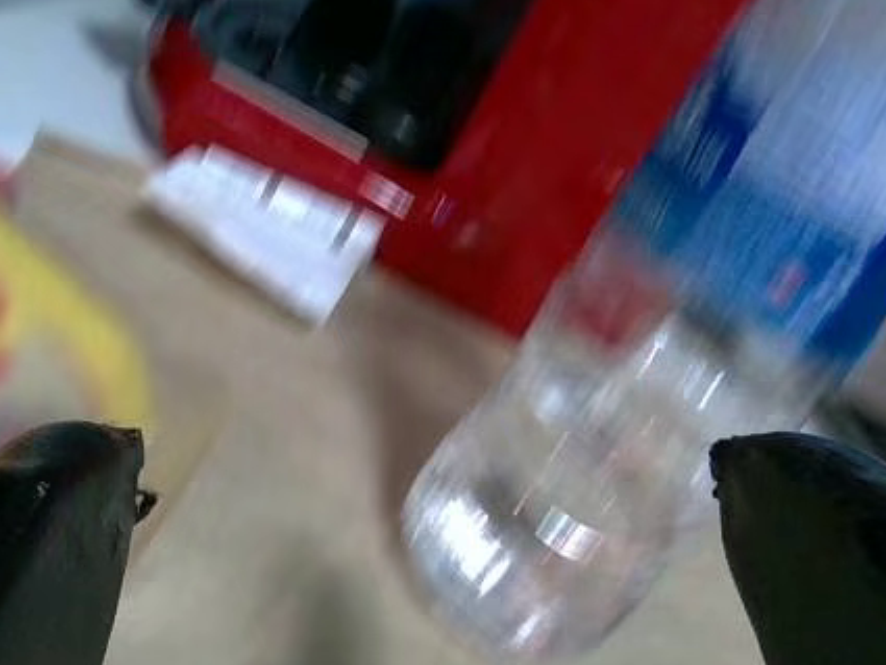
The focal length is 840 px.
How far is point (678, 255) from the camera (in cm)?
16.0
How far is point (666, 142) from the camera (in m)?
0.17
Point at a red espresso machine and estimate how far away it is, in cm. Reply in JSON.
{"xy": [457, 121], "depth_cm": 34.8}
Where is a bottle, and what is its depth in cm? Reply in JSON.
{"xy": [851, 140], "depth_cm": 14.1}
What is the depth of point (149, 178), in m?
0.32
